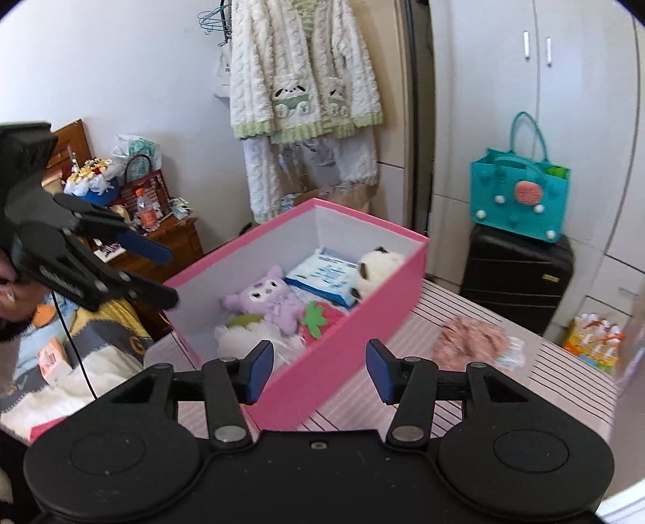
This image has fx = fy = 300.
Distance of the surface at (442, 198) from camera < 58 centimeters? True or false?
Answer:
false
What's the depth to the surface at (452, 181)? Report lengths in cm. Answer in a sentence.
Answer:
The distance from the camera to the surface at (452, 181) is 95.6 centimeters.
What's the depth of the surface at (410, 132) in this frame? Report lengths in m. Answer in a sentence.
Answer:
The estimated depth of the surface at (410, 132) from the camera is 1.083 meters.
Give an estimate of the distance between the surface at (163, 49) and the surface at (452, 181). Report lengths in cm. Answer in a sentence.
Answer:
Measured point to point, the surface at (163, 49) and the surface at (452, 181) are 137.5 centimeters apart.
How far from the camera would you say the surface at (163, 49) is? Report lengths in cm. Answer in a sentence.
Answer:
Looking through the camera, the surface at (163, 49) is about 92.5 centimeters away.
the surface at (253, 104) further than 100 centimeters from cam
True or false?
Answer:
false
